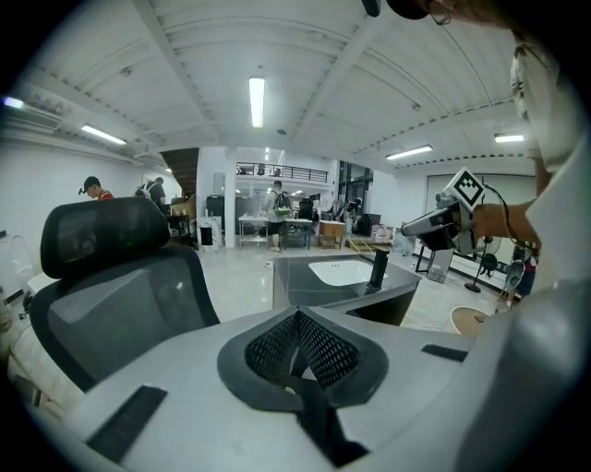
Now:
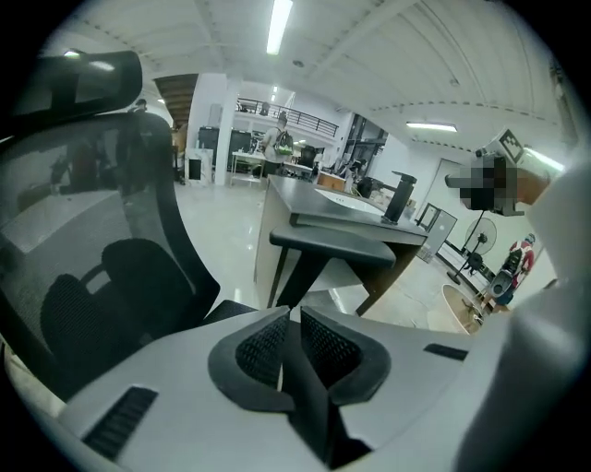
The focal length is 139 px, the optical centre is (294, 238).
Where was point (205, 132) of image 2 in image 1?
[212, 201]
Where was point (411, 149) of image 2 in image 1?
[397, 177]
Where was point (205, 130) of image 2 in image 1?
[212, 199]
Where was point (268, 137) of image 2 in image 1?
[267, 201]
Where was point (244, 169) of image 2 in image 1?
[251, 230]
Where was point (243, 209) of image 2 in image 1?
[255, 271]
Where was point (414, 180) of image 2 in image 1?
[386, 252]
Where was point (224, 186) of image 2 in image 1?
[235, 248]
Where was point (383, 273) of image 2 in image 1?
[389, 318]
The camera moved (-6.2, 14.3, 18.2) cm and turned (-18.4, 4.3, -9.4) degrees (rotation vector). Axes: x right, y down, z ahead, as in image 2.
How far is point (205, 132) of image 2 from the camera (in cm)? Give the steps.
Same point in image 1: (212, 201)
Lens distortion: too large to triangulate
Depth by eye ≈ 245.4 cm
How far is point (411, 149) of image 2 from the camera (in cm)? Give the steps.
Same point in image 1: (397, 177)
Lens distortion: too large to triangulate
Depth by eye ≈ 337.3 cm
